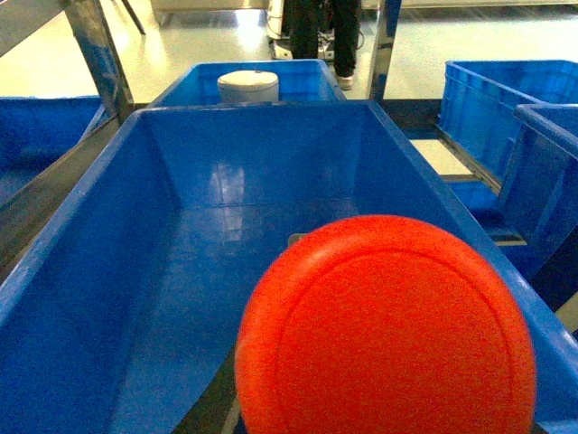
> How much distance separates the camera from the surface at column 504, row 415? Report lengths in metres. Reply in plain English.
It's 0.064 metres away.
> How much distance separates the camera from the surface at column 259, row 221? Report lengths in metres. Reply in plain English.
It's 0.584 metres away.
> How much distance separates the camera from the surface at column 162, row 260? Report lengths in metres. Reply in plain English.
It's 0.512 metres away.
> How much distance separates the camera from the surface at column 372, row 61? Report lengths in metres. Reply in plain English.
It's 0.883 metres away.
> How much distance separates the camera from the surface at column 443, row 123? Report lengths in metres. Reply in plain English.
It's 0.943 metres away.
